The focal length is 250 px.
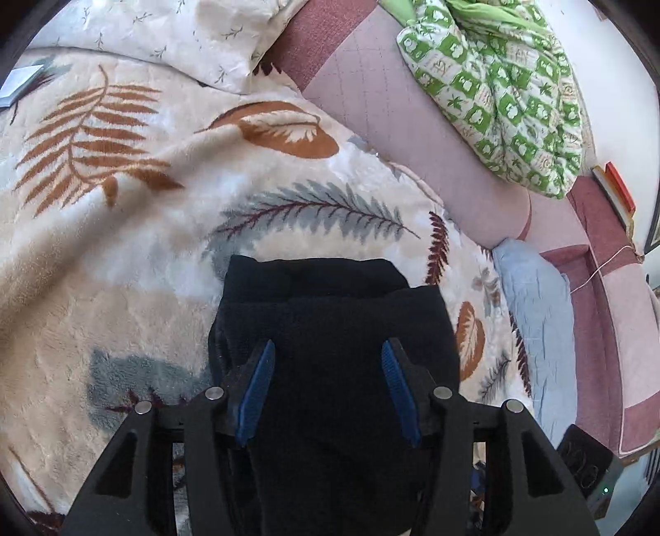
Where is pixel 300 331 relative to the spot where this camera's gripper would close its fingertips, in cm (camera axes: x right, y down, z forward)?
(-1.5, -0.6, 0.2)

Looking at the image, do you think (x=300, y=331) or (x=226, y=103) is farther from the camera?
(x=226, y=103)

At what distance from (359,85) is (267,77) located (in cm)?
13.1

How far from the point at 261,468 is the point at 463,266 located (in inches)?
16.60

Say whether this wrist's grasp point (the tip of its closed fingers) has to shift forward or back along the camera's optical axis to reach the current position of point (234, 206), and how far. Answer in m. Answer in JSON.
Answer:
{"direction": "forward", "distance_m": 0.030}

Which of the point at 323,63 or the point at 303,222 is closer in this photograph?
the point at 303,222

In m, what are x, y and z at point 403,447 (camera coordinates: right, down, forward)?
(0.041, 0.094, 0.113)

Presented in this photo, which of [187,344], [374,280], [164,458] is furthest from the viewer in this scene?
[374,280]

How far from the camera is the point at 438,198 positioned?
44.2 cm

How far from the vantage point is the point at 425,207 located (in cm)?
38.6

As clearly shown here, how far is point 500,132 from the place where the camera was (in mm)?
290

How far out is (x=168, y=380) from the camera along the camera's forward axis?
0.100m

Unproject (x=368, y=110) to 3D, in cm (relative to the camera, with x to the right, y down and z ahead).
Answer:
(5.9, -24.9, 31.6)

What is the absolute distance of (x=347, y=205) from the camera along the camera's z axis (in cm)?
24.1

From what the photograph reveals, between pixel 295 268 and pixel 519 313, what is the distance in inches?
21.08

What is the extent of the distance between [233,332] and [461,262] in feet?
1.304

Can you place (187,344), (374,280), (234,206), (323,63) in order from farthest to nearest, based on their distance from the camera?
(323,63) → (374,280) → (234,206) → (187,344)

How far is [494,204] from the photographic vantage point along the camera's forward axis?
1.485 ft

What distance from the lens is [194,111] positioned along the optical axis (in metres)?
0.162

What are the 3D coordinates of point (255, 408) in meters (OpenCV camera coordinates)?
(-0.026, 0.047, 0.080)

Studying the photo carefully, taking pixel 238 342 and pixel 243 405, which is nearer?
pixel 243 405

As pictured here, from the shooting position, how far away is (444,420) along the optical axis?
0.207ft

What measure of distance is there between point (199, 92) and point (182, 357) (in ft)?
0.757

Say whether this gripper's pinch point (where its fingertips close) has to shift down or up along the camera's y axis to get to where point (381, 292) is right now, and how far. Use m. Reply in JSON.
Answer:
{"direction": "up", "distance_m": 0.023}

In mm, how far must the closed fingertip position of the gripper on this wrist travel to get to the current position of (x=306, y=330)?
14

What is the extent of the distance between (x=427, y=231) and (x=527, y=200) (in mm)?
451

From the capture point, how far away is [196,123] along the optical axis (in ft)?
0.530
